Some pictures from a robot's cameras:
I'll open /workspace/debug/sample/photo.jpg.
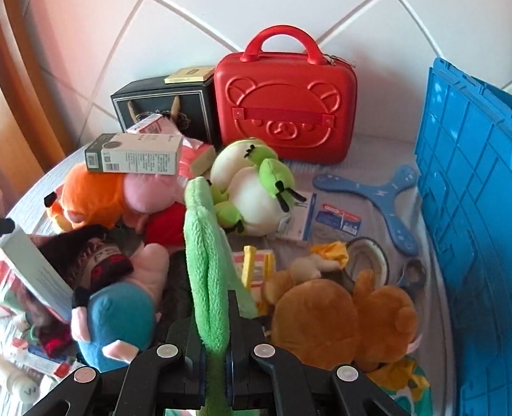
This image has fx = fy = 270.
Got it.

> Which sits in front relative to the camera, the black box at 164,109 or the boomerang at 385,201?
I'd say the boomerang.
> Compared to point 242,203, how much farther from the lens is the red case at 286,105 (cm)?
Close to 10.6cm.
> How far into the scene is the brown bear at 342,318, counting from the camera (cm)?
Its depth is about 25.5cm.
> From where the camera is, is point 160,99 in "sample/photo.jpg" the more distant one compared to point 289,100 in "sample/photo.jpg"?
yes
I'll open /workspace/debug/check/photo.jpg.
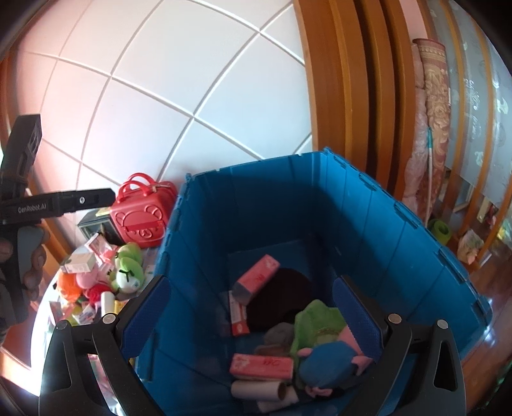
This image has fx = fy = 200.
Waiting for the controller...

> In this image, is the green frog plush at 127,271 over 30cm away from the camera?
yes
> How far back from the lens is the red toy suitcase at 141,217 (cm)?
Roughly 64.6cm from the viewpoint.
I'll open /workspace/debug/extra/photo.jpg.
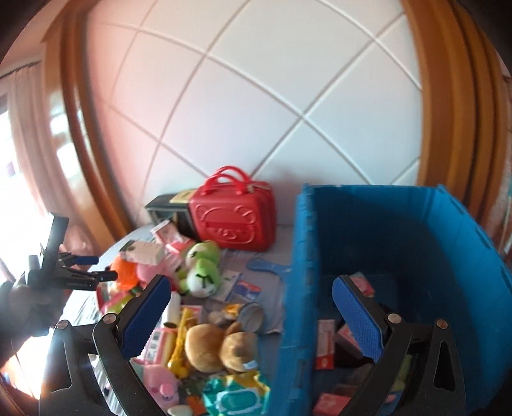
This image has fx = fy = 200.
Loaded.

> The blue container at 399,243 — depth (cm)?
Roughly 45.0cm.
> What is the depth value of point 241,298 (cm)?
Roughly 52.6cm from the viewpoint.
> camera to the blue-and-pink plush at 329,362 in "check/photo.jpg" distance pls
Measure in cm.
24.4cm or so.
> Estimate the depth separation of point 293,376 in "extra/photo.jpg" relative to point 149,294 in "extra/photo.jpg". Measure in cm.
I'd say 4.4cm.
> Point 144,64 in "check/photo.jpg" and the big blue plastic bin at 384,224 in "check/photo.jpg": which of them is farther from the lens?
Point 144,64 in "check/photo.jpg" sits farther back.
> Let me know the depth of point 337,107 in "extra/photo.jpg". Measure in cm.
Maybe 53.6cm.
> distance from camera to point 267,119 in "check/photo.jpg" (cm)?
68.7cm, roughly.
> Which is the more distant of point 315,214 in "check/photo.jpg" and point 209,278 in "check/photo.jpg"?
Point 315,214 in "check/photo.jpg" lies farther out.
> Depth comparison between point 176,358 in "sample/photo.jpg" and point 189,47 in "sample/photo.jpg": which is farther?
Point 189,47 in "sample/photo.jpg" lies farther out.
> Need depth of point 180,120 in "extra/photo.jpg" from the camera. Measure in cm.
Roughly 68.7cm.
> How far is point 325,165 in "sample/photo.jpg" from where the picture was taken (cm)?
59.5cm.
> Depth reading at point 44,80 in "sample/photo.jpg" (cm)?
Around 60.9cm.
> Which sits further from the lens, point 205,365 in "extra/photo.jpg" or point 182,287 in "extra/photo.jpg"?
Point 182,287 in "extra/photo.jpg", I'd say.
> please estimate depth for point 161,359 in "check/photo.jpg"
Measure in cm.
Somewhere near 15.5cm.
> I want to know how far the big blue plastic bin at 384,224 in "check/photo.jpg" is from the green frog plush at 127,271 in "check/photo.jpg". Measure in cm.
I get 67.6cm.
